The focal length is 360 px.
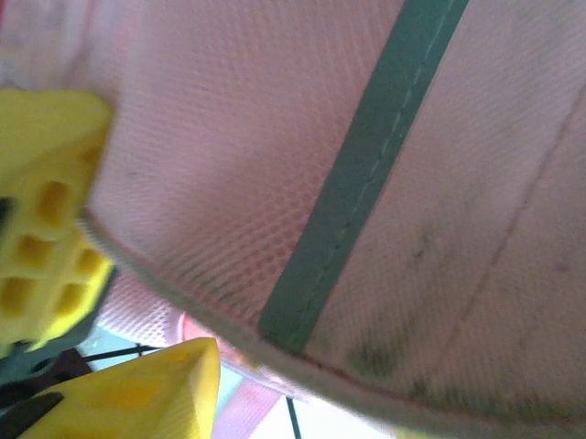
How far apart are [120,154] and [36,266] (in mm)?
34

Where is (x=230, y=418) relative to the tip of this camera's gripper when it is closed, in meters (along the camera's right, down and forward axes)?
(-0.038, 0.077, 0.112)

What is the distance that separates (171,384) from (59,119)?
2.80 inches

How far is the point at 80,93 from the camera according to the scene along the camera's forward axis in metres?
0.10

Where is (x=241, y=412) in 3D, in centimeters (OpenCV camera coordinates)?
(-2.9, 10.7, 20.3)

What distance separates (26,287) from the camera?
0.287ft

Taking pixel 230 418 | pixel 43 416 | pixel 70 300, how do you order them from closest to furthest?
1. pixel 43 416
2. pixel 70 300
3. pixel 230 418

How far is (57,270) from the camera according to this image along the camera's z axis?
0.305 ft

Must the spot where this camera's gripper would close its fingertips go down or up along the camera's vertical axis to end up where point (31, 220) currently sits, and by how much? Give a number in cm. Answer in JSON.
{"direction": "up", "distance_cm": 3.5}

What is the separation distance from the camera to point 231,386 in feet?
0.68

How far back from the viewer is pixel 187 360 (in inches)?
3.04

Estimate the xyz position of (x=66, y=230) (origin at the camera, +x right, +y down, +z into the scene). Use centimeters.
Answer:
(-5.7, 0.2, 9.1)

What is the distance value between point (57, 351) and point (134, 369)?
49 mm

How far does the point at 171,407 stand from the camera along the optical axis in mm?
63

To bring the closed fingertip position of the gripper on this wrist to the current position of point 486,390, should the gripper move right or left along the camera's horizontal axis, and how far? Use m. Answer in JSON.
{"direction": "right", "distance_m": 0.033}

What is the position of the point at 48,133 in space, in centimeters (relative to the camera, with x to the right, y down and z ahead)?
(-5.9, -2.2, 8.6)

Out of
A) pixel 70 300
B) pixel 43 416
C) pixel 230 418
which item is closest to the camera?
pixel 43 416

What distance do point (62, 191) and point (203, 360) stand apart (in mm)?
53

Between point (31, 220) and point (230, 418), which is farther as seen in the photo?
point (230, 418)

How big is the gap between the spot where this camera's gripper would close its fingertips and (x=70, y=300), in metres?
0.07

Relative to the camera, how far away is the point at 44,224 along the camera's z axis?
0.09 meters

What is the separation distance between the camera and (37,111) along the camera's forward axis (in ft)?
0.29

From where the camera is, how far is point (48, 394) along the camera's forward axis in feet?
0.21

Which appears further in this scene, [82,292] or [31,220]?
[82,292]

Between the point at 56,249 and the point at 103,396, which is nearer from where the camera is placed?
the point at 103,396
